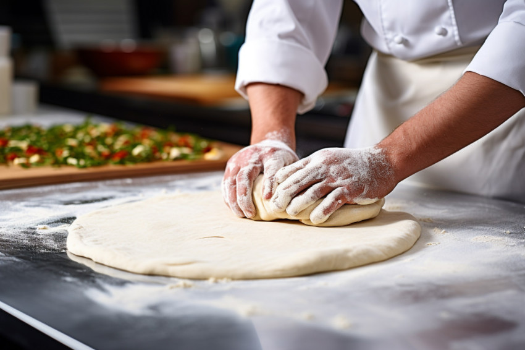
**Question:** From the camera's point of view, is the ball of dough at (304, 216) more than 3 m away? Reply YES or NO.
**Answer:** NO

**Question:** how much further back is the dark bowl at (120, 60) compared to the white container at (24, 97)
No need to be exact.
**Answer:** About 0.58 m further away.

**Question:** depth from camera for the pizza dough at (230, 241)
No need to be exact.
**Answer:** 1.08 m, roughly.

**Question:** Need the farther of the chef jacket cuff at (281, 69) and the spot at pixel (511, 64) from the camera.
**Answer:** The chef jacket cuff at (281, 69), by depth.

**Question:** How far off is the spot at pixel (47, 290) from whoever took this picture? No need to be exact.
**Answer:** I'd say 0.95 m.

